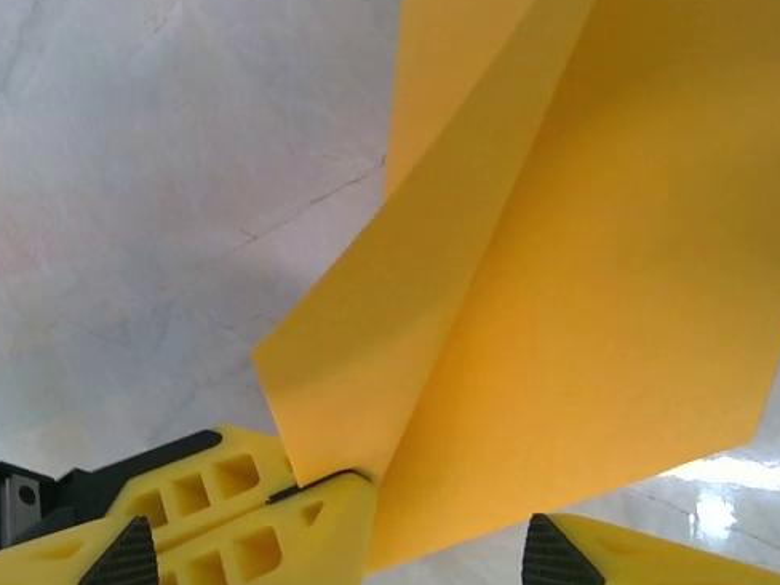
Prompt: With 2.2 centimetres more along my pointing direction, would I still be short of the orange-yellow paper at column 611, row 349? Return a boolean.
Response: true

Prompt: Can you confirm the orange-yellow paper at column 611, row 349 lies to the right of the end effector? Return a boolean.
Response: true

